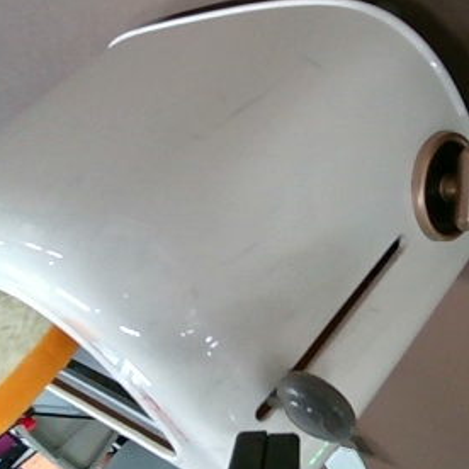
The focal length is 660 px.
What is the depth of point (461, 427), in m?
0.47
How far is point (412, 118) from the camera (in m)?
0.23
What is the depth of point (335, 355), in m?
0.21
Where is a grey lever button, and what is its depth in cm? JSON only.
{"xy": [318, 408], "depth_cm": 17.3}
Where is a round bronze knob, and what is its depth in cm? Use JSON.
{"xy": [449, 184], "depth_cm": 23.4}
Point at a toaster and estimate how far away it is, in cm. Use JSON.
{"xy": [225, 213], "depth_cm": 18.6}
